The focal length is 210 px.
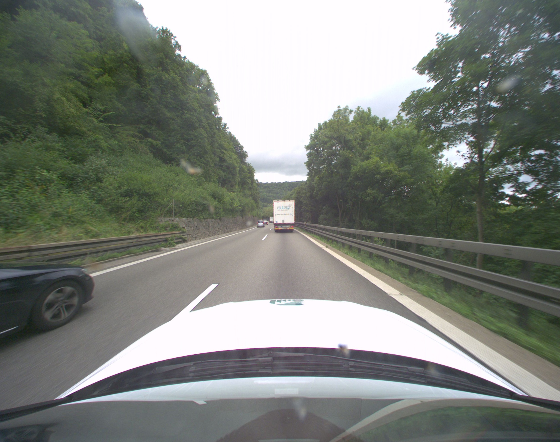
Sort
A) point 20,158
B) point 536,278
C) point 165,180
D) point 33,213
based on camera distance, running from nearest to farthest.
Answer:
1. point 536,278
2. point 33,213
3. point 20,158
4. point 165,180

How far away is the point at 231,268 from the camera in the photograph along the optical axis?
21.8ft

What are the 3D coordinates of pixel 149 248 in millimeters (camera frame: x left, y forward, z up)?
(6697, 10428, -1422)

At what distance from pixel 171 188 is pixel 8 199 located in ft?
29.7

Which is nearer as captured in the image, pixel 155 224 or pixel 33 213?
pixel 33 213

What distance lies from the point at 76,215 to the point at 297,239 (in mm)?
13194

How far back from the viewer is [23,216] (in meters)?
7.60

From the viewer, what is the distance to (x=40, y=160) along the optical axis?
10660 millimetres

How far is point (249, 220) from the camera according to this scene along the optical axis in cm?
4886

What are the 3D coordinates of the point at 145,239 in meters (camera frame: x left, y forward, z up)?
(6.88, 10.43, -0.97)

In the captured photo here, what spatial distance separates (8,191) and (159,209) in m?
6.40

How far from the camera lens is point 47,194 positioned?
31.4ft

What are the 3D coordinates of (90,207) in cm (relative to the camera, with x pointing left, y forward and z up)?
(977, 1058, 59)

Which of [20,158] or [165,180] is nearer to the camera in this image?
[20,158]

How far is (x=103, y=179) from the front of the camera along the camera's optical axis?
11.9 meters

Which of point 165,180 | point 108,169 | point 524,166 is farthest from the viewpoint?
point 165,180

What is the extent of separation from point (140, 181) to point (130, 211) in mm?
2187

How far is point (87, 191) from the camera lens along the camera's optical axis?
11.4 m

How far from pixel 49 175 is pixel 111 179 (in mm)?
2317

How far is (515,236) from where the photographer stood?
8.25 m

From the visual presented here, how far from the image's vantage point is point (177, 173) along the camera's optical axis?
67.5 ft

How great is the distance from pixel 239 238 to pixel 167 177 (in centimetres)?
736
